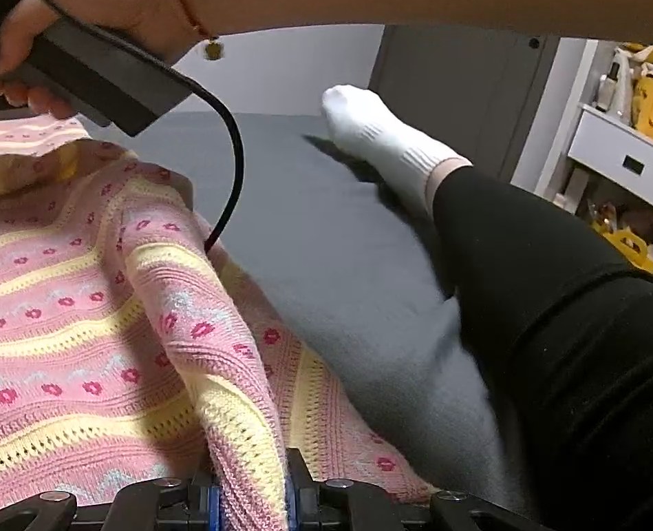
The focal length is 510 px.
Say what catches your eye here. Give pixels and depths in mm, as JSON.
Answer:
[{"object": "white sock", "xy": [382, 134], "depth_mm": 564}, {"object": "gray bed", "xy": [321, 218], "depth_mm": 421}]

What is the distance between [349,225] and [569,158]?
191.5 cm

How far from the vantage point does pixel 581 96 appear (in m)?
1.752

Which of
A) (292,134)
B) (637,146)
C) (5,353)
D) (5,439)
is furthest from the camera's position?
(637,146)

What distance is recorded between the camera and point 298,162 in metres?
0.524

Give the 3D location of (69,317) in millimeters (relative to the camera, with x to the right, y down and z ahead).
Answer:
(-105, 20, 192)

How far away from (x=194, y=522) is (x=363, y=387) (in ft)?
0.597

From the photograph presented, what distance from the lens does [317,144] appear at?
61.8cm

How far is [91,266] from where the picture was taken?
0.735 ft

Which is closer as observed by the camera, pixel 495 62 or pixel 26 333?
pixel 26 333

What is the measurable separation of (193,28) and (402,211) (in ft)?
1.028

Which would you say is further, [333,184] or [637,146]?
[637,146]

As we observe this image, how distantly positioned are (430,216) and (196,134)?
25.1cm

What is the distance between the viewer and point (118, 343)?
0.607 ft

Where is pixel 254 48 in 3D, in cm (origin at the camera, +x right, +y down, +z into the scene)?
(-26.8, -90.5, 199.0)

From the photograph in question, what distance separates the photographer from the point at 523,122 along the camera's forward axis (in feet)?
7.282

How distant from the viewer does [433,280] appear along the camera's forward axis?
397 mm

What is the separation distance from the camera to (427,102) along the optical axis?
2504mm
